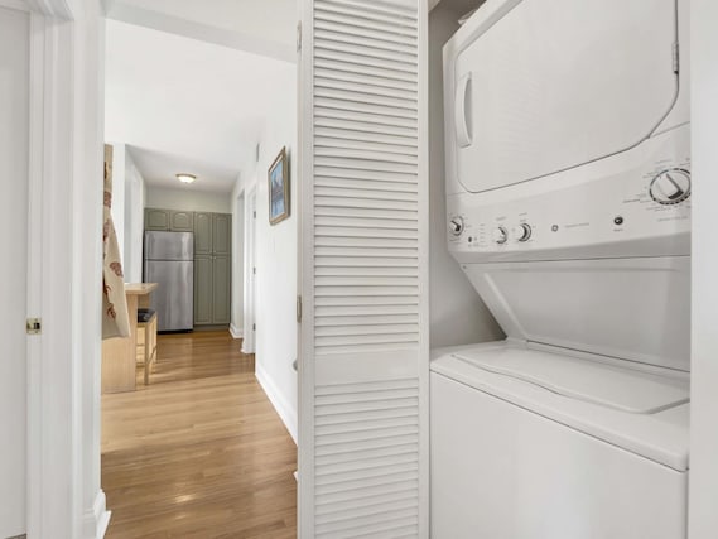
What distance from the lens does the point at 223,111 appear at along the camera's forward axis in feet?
10.1

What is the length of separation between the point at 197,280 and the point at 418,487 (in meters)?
5.88

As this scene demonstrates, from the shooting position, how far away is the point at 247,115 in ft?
10.3

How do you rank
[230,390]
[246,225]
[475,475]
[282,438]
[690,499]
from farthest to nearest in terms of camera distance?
[246,225]
[230,390]
[282,438]
[475,475]
[690,499]

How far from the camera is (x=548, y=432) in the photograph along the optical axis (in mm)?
671

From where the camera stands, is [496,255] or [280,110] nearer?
[496,255]

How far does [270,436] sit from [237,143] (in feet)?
9.84

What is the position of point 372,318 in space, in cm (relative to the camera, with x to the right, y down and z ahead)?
(4, 14, 102)

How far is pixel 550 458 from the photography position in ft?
2.18

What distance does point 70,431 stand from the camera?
1.18m

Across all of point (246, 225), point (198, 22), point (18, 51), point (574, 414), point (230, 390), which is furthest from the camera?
point (246, 225)

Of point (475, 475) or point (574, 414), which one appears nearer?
point (574, 414)

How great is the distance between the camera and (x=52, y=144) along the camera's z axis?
3.73 feet

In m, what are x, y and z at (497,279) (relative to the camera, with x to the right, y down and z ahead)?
(0.40, 0.03, 1.04)

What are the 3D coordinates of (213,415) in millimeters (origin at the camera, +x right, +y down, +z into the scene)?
(-1069, 1073, 2571)

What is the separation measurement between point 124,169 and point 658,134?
4716mm

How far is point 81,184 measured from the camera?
1.24 metres

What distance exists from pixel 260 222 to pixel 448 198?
270 centimetres

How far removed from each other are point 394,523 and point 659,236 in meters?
0.96

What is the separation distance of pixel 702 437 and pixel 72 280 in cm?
158

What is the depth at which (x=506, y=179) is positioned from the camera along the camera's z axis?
906mm

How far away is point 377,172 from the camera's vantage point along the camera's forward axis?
1.02m

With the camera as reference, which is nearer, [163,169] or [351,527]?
[351,527]
